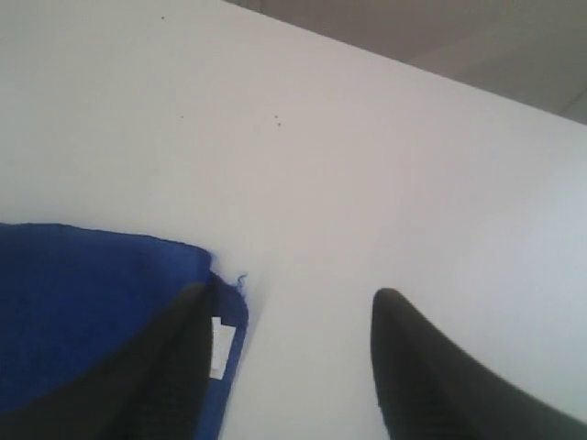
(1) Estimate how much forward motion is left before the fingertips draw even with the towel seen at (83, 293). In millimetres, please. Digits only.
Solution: 100
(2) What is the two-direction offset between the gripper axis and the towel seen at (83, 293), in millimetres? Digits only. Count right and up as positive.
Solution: [-104, -53]
